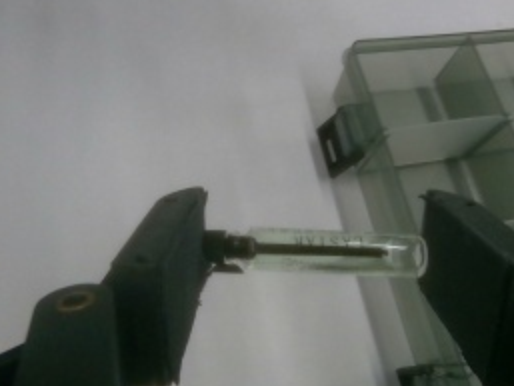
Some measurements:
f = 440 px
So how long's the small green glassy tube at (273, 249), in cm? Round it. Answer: 4 centimetres
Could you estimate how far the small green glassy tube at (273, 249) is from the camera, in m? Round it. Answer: 0.09 metres
